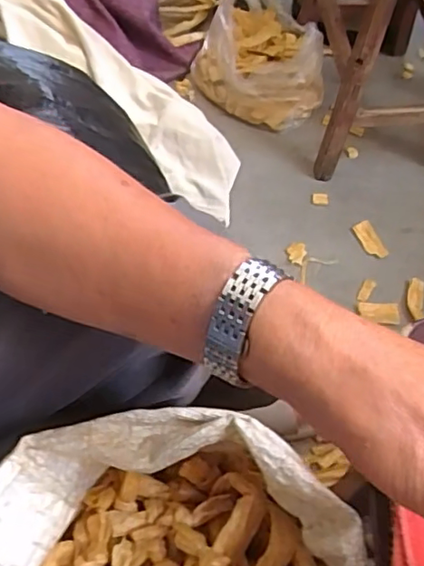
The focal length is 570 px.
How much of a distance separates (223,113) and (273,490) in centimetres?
85.7

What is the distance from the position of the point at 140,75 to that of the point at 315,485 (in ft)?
3.04

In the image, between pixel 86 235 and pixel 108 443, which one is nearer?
pixel 86 235

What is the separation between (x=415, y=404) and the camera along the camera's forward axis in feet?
0.66

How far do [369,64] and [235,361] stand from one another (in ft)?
2.49

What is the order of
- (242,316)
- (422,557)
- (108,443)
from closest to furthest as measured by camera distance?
1. (242,316)
2. (422,557)
3. (108,443)

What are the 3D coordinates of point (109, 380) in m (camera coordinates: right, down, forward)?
(-0.071, 0.068, 0.411)

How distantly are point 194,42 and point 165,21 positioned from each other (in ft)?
0.31

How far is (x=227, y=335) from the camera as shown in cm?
23.5

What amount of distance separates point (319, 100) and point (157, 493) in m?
0.86

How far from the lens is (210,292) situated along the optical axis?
23.6 cm

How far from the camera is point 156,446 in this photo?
0.40m

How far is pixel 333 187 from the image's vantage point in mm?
1033

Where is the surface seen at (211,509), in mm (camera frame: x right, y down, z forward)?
(1, 185, 478)

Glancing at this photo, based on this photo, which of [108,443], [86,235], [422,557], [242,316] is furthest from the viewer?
[108,443]

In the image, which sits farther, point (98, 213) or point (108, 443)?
point (108, 443)

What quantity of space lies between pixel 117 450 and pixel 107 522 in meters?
0.10

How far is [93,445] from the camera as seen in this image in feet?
1.27

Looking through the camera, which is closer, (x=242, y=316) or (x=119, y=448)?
(x=242, y=316)

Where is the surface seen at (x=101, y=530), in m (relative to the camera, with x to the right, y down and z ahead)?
(-0.085, 0.191, 0.456)

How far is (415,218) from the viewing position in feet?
3.22

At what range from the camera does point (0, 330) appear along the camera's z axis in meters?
0.36

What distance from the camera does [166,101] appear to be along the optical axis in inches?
41.66
